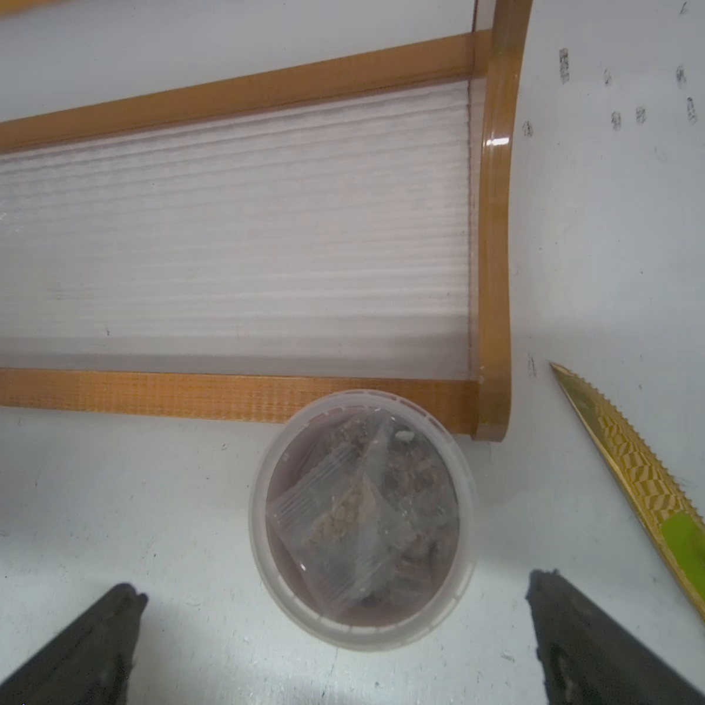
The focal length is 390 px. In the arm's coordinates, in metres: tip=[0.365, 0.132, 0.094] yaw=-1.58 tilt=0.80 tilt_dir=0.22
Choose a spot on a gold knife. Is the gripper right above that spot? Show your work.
Gold knife: at (670, 531)
Spot straight below the gripper: (365, 551)
Gap right in the image ≈ 0.118 m
Gap up in the image ≈ 0.010 m
Image right, in the arm's axes = (cos(yaw), sin(yaw)) = (cos(-1.58), sin(-1.58)) = (-0.009, -1.000)
Image up, in the arm's axes = (-sin(yaw), cos(yaw)) = (1.000, -0.009)
Move = gap right * image right + gap up * image up = 0.118 * (-0.009, -1.000) + 0.010 * (1.000, -0.009) = (0.009, -0.118) m
Goal = tip + move = (0.365, 0.132) + (0.009, -0.118) = (0.374, 0.014) m
Distance to move = sqrt(0.009^2 + (-0.118)^2) = 0.118 m
Lined up (within 0.02 m)? 0.118 >= 0.02, so no
